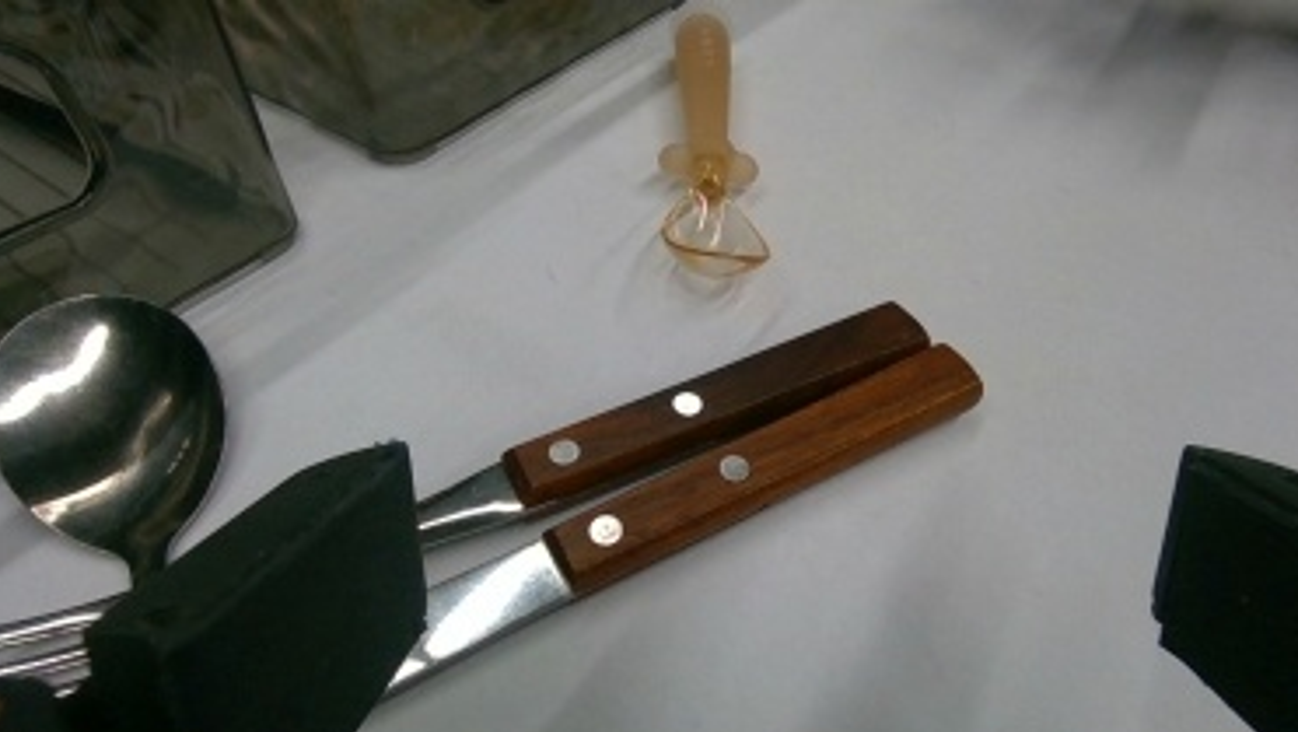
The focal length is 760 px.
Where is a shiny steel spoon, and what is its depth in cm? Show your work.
Pixel: (96, 411)
Edge pixels: (42, 518), (165, 314)
Size in the image = √((165 - 42)² + (518 - 314)²) = 238 px
Actual size ≈ 4.1 cm
Depth = focal length × actual size / size in the image = 760 × 4.1 / 238 = 13.1 cm
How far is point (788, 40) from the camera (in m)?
0.28
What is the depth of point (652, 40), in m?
0.27
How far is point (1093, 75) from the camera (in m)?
0.29
